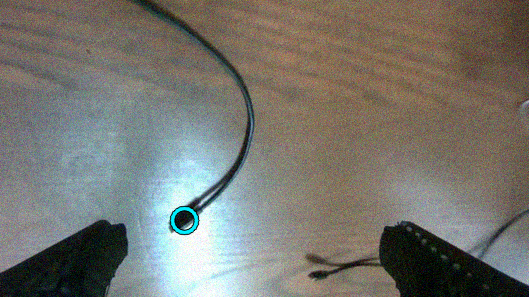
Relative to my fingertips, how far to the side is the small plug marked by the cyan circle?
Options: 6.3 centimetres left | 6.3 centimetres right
6.3 centimetres left
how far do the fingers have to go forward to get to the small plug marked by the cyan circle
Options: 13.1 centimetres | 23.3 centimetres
13.1 centimetres
